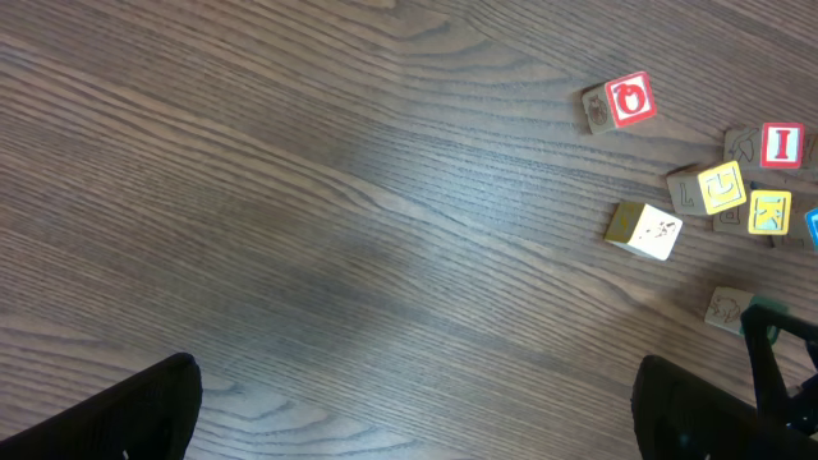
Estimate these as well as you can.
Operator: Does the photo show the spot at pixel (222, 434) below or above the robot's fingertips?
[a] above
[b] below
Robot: [b]
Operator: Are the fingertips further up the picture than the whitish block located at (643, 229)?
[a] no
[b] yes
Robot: [a]
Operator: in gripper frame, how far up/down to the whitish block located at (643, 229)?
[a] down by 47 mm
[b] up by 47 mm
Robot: [a]
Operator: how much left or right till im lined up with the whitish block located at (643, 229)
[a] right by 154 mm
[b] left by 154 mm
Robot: [a]
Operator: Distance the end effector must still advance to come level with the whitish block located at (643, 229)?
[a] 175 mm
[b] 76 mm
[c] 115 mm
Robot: [a]
